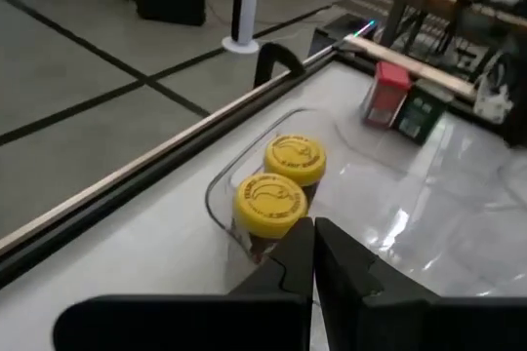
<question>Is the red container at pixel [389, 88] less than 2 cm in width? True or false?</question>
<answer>false</answer>
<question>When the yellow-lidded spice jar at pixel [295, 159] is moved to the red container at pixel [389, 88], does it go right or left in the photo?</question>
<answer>right</answer>
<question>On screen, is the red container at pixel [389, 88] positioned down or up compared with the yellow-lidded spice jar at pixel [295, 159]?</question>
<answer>up</answer>
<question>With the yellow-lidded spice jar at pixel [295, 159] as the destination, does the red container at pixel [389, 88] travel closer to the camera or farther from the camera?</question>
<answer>closer</answer>
